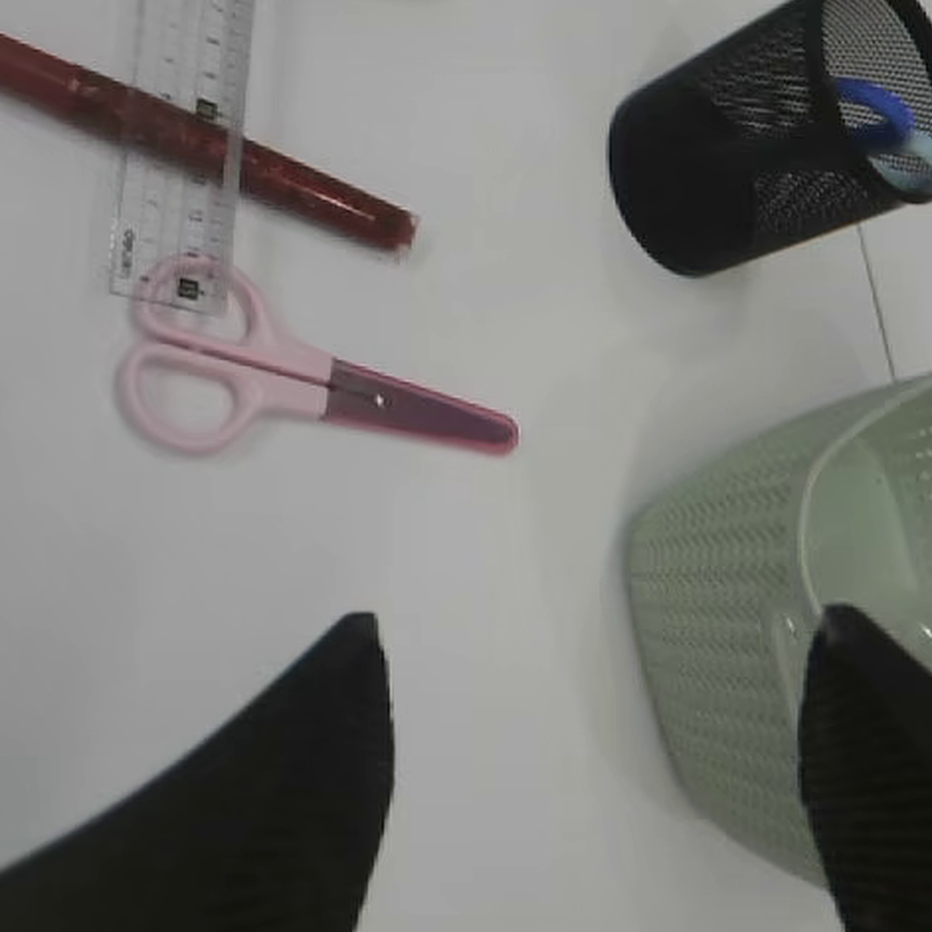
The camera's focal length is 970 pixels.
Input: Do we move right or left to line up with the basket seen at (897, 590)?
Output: Right
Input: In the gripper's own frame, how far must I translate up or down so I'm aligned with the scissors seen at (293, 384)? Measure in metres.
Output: Down by 0.028 metres
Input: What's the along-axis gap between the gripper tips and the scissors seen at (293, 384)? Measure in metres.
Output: 0.159 metres
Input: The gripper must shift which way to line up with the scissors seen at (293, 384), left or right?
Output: Left
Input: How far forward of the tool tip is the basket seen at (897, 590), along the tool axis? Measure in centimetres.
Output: 28.1 centimetres
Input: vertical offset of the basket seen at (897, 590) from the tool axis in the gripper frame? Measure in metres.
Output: Down by 0.183 metres
